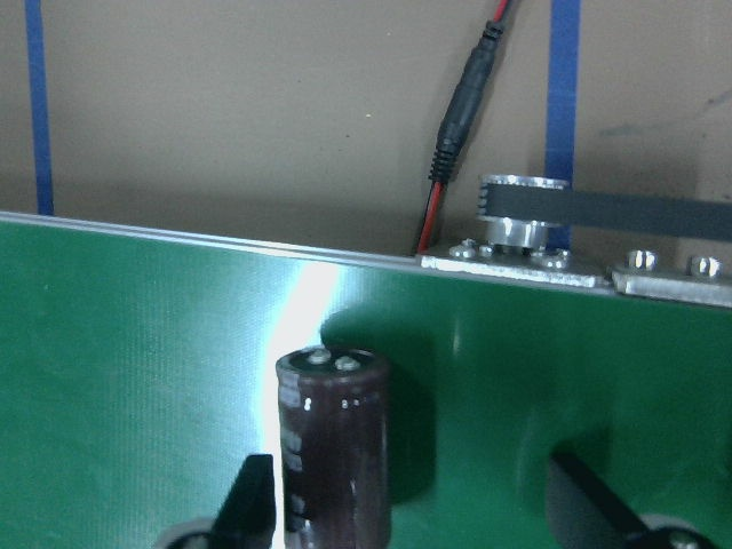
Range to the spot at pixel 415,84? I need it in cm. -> 20.8
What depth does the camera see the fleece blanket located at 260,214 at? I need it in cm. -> No fleece blanket visible
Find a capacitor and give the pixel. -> 333,447
